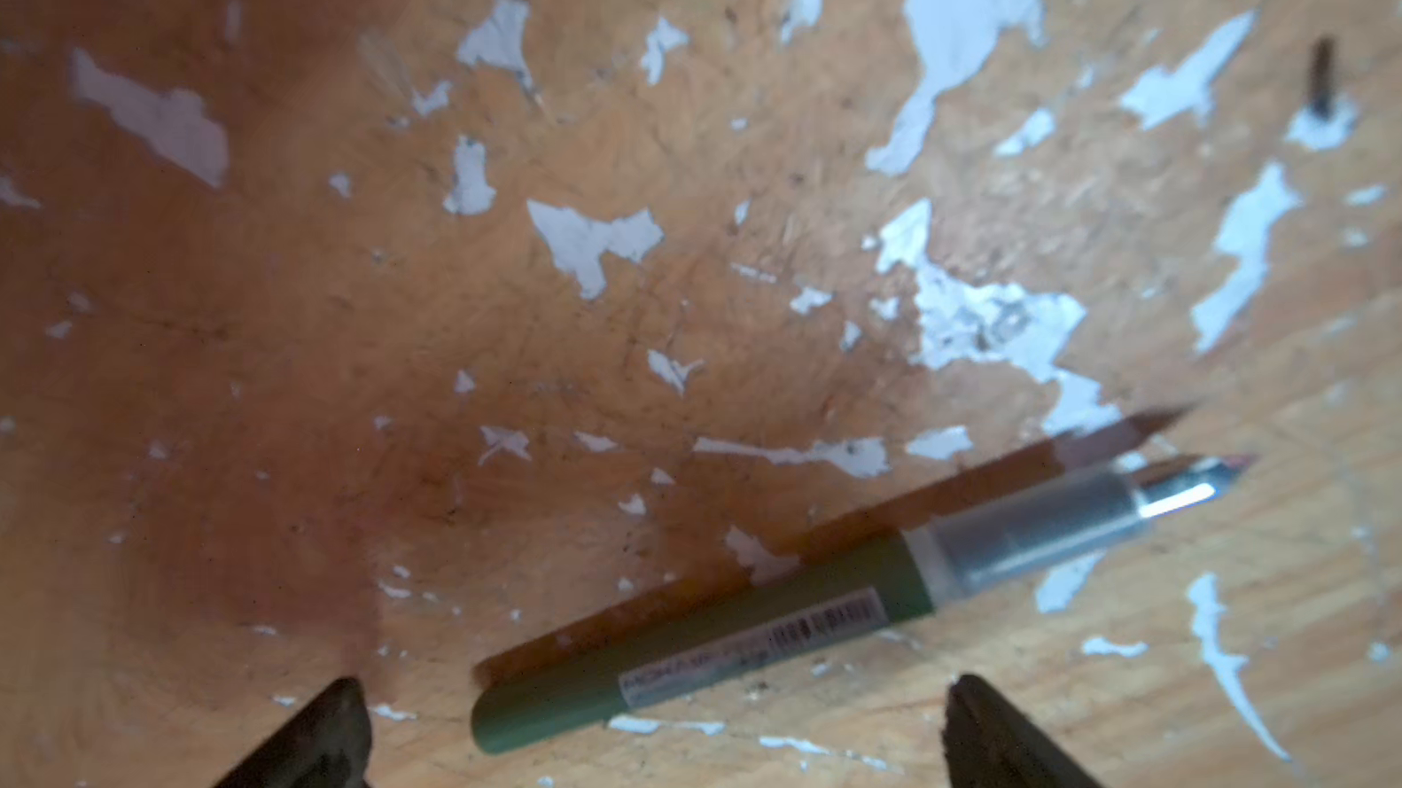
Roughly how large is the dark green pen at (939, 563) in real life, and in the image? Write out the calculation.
Actual size ≈ 13.1 cm
Edges: (471, 721), (1251, 458)
Apparent size = √((1251 − 471)² + (721 − 458)²) = 823 px
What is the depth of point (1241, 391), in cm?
8.5
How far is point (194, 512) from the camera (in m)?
0.098
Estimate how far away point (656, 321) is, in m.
0.084
